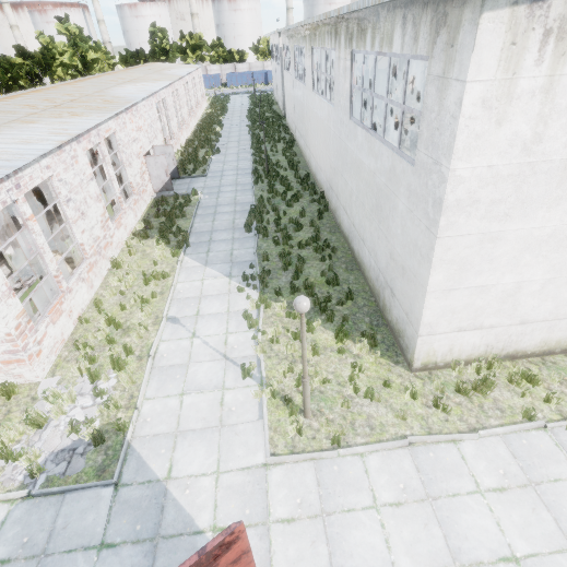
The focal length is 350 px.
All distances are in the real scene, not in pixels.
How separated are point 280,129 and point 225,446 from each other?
102ft

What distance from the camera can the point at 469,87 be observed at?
5187 millimetres

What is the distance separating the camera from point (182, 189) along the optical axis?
21.0 m

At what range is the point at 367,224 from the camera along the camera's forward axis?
11.2 metres

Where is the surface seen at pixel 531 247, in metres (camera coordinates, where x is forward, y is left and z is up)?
(7.11, -5.12, 0.77)

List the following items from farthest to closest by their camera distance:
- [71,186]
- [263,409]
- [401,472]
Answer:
[71,186] → [263,409] → [401,472]

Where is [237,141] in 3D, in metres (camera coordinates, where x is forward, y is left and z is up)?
(29.86, 4.01, 12.56)

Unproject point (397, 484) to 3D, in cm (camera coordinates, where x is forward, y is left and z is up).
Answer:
(707, -221, -385)

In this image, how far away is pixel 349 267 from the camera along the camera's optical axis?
13117 millimetres

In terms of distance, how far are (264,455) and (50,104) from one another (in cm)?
1832

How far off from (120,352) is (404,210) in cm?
875

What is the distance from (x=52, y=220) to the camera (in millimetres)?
18243

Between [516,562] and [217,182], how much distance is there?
67.3ft

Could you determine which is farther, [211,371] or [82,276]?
[82,276]

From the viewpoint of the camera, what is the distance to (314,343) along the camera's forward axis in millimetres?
9935

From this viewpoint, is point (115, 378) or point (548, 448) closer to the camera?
point (548, 448)

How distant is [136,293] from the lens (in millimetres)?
12683

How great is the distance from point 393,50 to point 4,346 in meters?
11.7

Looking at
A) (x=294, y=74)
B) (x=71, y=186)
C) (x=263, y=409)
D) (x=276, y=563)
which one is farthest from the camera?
(x=294, y=74)

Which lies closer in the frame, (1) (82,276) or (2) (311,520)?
(2) (311,520)

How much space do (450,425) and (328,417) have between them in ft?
8.78

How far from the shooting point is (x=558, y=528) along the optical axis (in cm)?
633

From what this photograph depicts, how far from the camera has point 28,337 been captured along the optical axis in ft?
30.5
